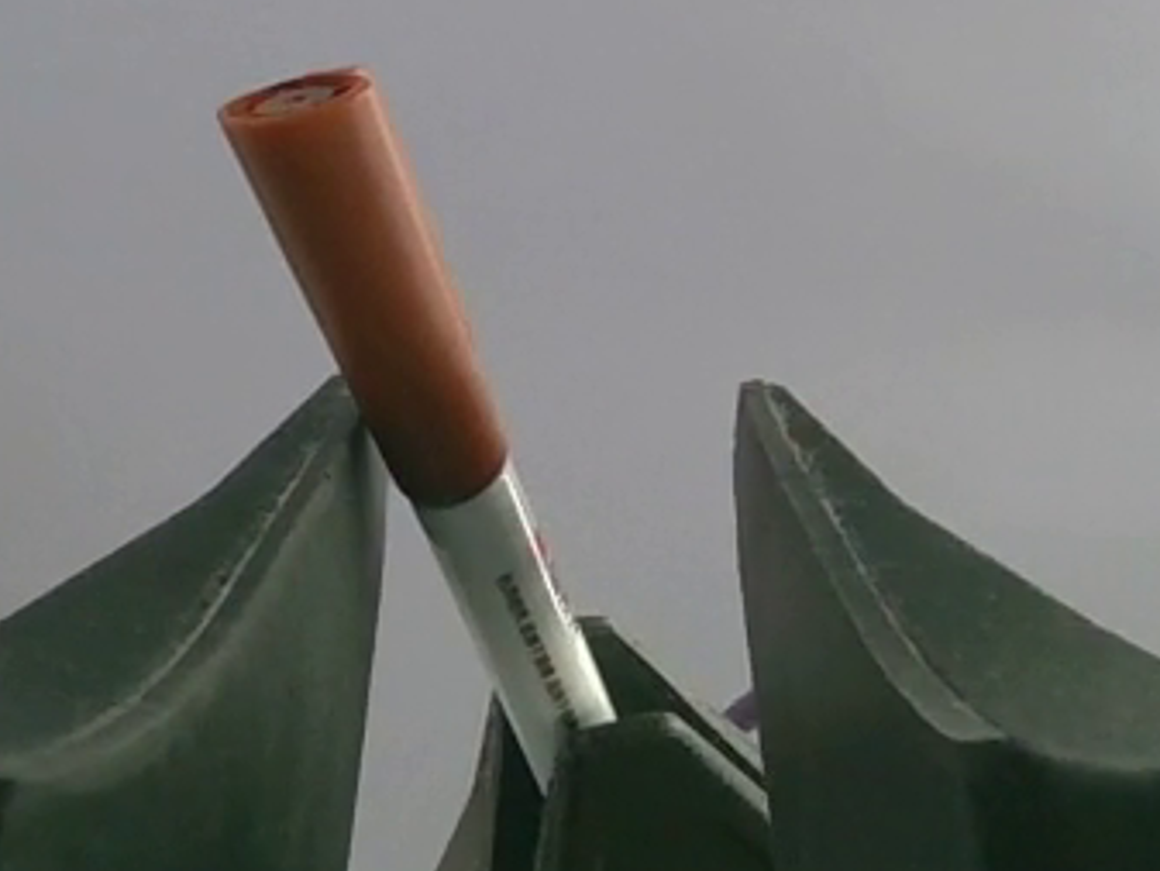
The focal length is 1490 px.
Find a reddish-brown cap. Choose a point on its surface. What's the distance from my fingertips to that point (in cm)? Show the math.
Where the fingertips would meet: pixel (567, 410), depth ~ 14.9 cm
Reddish-brown cap: pixel (311, 139), depth ~ 11.1 cm
Forward = object depth - fingertip depth = 11.1 - 14.9 = -3.8 cm
Right of the fingertips ~ -1.9 cm
Down from the fingertips ~ -2.5 cm
Straight-line distance = sqrt(forward**2 + right**2 + down**2) = sqrt((-3.8)**2 + (-1.9)**2 + (-2.5)**2) = 4.9 cm
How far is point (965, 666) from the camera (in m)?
0.078
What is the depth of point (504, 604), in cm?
14.3
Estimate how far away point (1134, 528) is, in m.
0.832
